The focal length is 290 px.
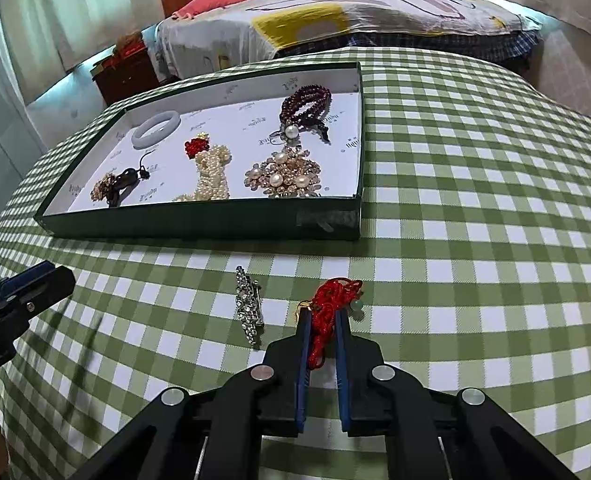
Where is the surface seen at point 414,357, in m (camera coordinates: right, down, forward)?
(0.054, 0.055, 0.119)

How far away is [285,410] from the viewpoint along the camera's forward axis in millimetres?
63

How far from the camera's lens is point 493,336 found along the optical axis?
4.47 inches

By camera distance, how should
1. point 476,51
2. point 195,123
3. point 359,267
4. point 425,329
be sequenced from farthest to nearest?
1. point 476,51
2. point 195,123
3. point 359,267
4. point 425,329

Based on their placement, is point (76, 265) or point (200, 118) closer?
point (76, 265)

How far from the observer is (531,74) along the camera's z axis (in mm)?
960

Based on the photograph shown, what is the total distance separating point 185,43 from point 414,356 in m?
1.363

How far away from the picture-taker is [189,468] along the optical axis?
0.051m

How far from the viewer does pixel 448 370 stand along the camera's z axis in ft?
0.362

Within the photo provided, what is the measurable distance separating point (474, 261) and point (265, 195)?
144 millimetres

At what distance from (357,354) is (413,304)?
67 millimetres

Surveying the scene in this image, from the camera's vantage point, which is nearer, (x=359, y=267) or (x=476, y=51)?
(x=359, y=267)

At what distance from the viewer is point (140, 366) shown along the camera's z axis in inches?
5.50

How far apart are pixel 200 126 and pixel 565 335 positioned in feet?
1.215

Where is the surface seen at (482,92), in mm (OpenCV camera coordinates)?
(221, -183, 262)

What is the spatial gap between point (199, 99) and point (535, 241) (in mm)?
375

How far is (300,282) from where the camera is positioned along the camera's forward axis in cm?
15.6

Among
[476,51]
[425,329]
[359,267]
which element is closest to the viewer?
[425,329]

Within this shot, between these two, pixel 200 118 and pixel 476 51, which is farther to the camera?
pixel 476 51

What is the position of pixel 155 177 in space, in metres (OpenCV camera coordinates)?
(-0.135, -0.060, 0.250)

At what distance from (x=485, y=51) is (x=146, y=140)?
117.5cm

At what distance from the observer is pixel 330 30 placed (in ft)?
1.701

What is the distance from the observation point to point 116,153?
0.314m
